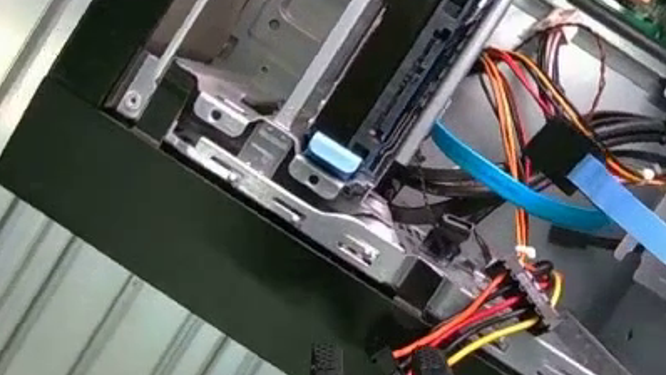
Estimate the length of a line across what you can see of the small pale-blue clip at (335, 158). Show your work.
Actual size ≈ 1.7 cm
Endpoints: (308, 140), (356, 171)
Size in pixels = sqrt((356 - 308)^2 + (171 - 140)^2) = 57 px
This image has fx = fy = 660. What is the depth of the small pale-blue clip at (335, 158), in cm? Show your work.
Distance = focal length * actual size / size in pixels = 660 * 1.7 / 57 = 19.7 cm
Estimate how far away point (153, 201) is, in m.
0.191
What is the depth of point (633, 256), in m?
0.316
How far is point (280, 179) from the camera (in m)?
0.207
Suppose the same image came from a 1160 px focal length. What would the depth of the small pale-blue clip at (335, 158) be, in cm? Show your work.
Distance = focal length * actual size / size in pixels = 1160 * 1.7 / 57 = 34.6 cm
